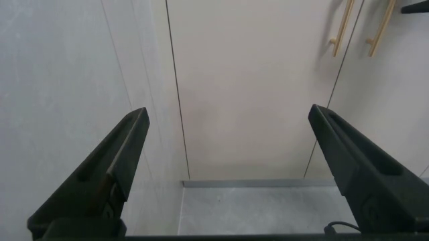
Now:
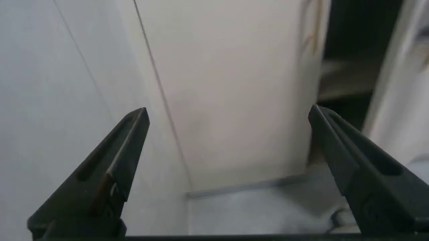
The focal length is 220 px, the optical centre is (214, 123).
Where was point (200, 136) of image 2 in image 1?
[206, 126]
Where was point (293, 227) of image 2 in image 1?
[285, 229]
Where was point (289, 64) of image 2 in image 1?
[308, 65]
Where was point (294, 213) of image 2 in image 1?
[289, 216]
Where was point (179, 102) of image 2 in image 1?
[189, 88]
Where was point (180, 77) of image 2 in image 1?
[194, 63]
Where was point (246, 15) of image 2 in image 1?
[271, 7]
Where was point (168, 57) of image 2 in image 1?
[185, 41]
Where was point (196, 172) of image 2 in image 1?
[195, 162]
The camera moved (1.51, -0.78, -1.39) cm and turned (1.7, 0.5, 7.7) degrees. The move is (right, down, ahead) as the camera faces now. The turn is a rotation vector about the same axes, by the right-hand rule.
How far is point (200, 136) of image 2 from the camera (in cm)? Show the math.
Match in image 1: (206, 126)
Lens distortion: small
Corrected for the turn = (206, 126) rotated by (-1.7, -0.5, -7.7) degrees = (205, 134)
Parallax in x = 205 - 200 = 5 px, too small to triangulate
Depth by eye ≈ 73.0 cm
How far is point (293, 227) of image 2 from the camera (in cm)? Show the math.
Match in image 1: (285, 229)
Lens distortion: small
Corrected for the turn = (285, 229) rotated by (-1.7, -0.5, -7.7) degrees = (298, 226)
Parallax in x = 298 - 293 = 5 px, too small to triangulate
Depth by eye ≈ 74.9 cm
